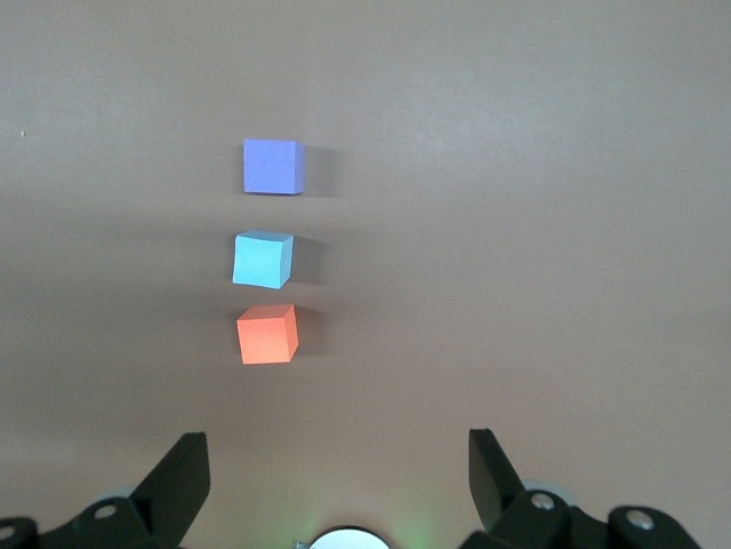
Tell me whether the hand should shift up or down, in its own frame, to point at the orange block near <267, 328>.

Down.

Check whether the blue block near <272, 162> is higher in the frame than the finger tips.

Yes.

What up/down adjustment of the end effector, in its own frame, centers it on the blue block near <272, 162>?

Up: 14.9 centimetres.

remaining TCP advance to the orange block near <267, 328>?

~39.3 centimetres.

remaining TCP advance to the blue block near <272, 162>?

~36.3 centimetres.

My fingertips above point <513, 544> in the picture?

Yes.

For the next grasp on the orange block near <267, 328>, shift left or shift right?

Left.

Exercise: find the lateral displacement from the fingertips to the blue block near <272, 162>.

Left: 9.6 centimetres.

